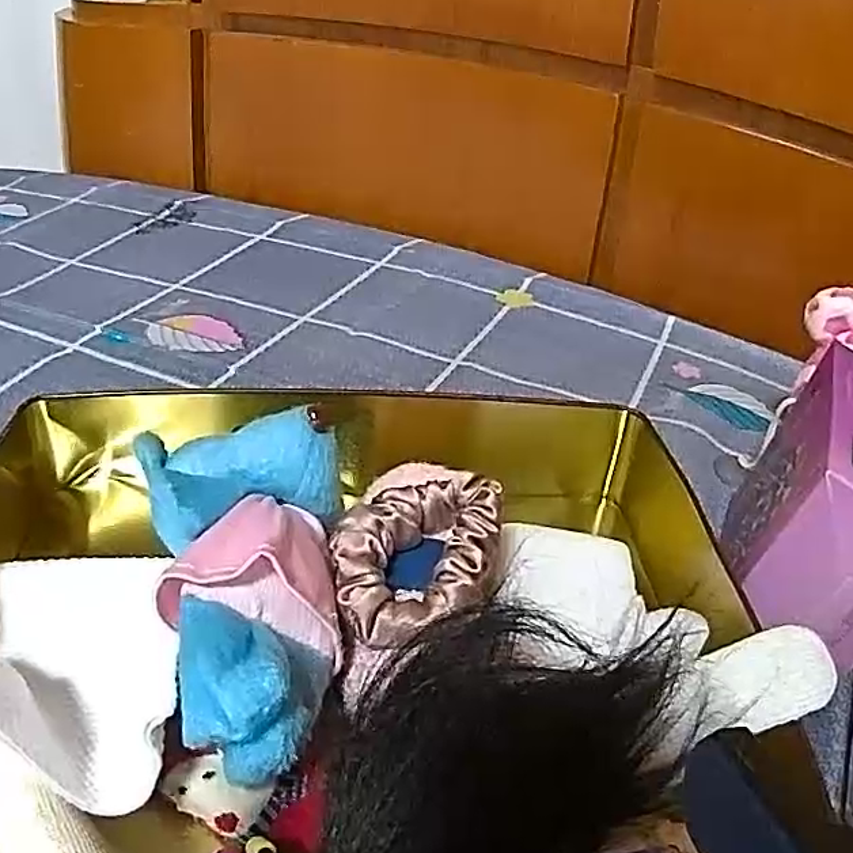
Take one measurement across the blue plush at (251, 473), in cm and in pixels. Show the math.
True size: about 6.6 cm
Endpoints: (149, 496), (338, 455)
Apparent size = sqrt((338 - 149)^2 + (496 - 455)^2) = 193 px
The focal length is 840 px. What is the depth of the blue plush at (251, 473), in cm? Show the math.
Depth = focal length * true size / apparent size = 840 * 6.6 / 193 = 28.7 cm
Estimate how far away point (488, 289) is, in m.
0.57
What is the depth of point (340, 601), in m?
0.26
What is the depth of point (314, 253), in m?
0.61
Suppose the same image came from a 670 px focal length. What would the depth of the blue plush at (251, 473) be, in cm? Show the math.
Depth = focal length * true size / apparent size = 670 * 6.6 / 193 = 22.9 cm
